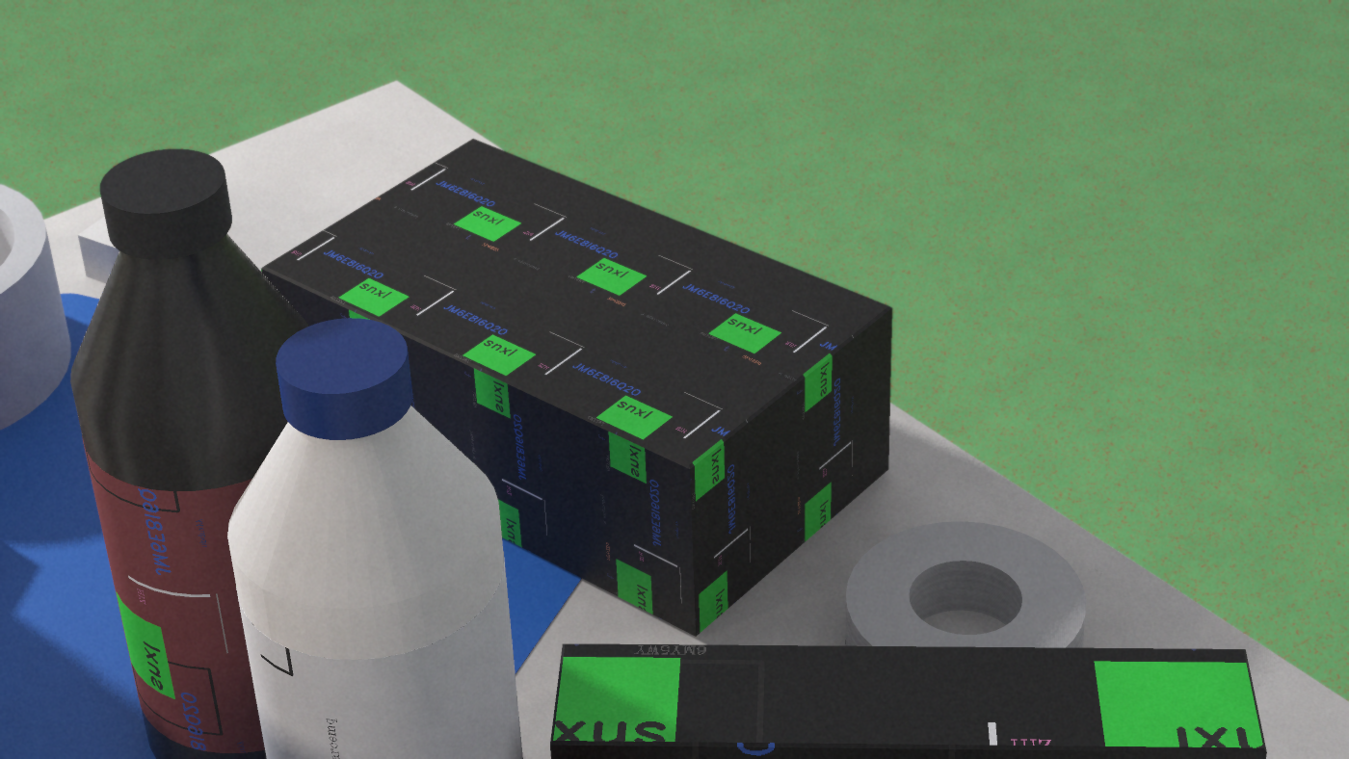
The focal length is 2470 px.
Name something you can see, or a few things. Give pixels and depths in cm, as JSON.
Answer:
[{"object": "bottle", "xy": [180, 440], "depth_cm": 60.3}]

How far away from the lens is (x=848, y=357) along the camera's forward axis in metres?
0.732

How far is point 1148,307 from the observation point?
242.5 cm

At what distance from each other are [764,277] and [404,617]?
223 millimetres

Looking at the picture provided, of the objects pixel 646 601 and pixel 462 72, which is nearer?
pixel 646 601

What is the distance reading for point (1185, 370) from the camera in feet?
7.674

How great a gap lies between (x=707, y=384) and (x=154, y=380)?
0.176 metres

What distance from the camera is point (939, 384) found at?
233.3 cm

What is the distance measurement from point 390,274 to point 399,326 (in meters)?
0.029

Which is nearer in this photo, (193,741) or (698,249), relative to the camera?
(193,741)

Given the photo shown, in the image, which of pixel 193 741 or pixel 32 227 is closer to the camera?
pixel 193 741

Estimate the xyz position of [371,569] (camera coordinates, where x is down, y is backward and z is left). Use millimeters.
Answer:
(44, -566, 69)

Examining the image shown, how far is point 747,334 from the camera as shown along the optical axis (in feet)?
2.402

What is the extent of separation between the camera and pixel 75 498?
78.1cm

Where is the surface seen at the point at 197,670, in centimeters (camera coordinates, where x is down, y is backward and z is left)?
(7.6, -64.8, 12.5)

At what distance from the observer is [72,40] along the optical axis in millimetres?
2948

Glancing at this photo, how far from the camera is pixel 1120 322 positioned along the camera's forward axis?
240.7cm

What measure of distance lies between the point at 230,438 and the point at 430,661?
0.252ft
